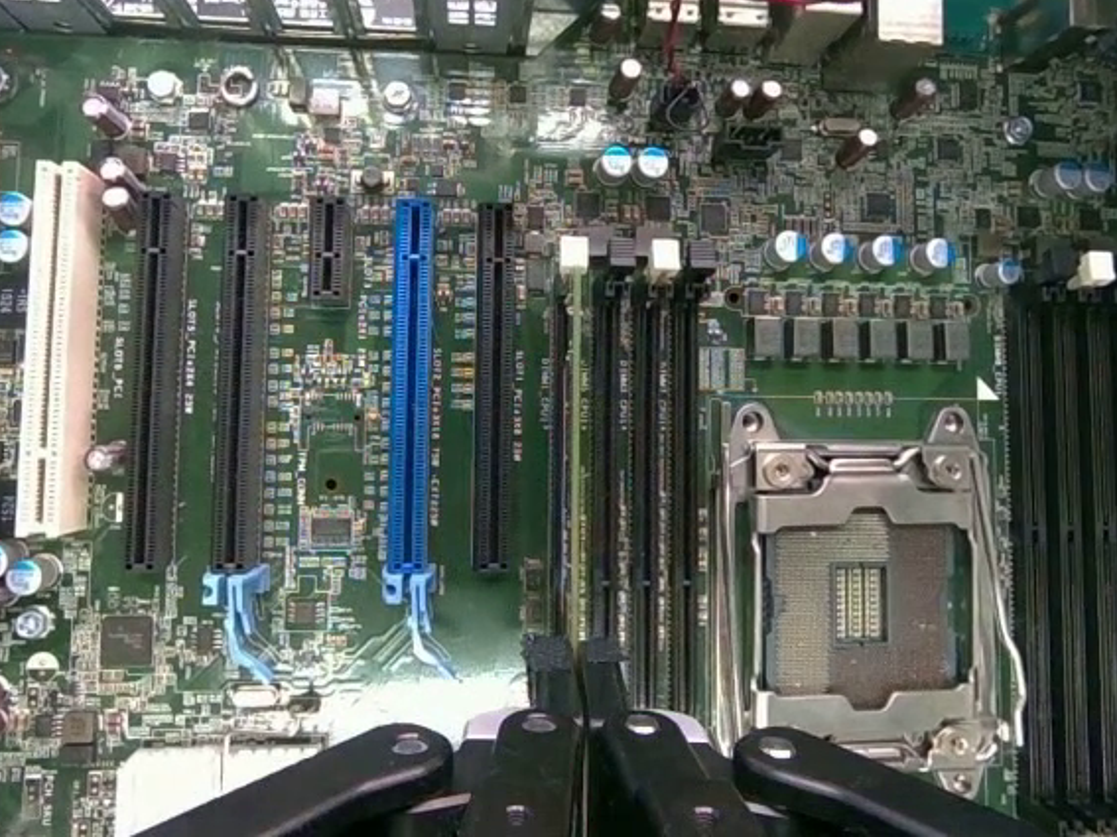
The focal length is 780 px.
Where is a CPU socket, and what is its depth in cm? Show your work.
Location: (857, 585)
Endpoints: (713, 593), (1002, 601)
Span in the image = √((1002 - 713)² + (601 - 593)²) = 289 px
True span ≈ 7.7 cm
Distance from the camera = focal length · true span / span in the image = 780 · 7.7 / 289 = 20.8 cm
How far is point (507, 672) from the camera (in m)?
0.193
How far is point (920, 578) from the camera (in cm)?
20.1
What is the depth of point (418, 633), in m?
0.181
